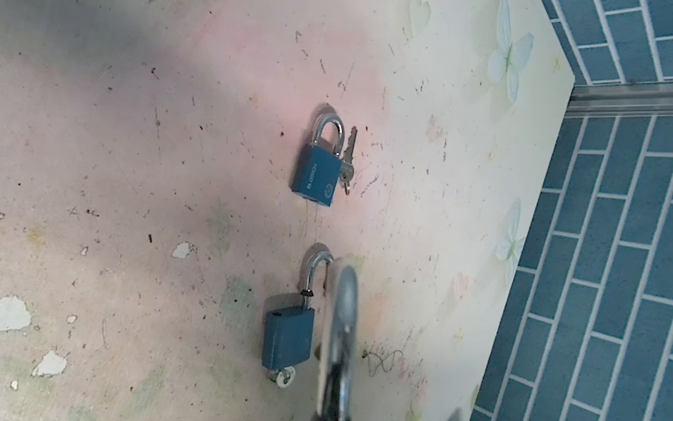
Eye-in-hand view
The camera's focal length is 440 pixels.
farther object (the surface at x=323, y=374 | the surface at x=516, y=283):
the surface at x=516, y=283
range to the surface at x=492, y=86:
54.7 cm
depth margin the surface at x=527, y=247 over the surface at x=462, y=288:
19.4 cm
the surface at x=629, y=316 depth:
66.4 cm
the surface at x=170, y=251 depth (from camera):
26.0 cm
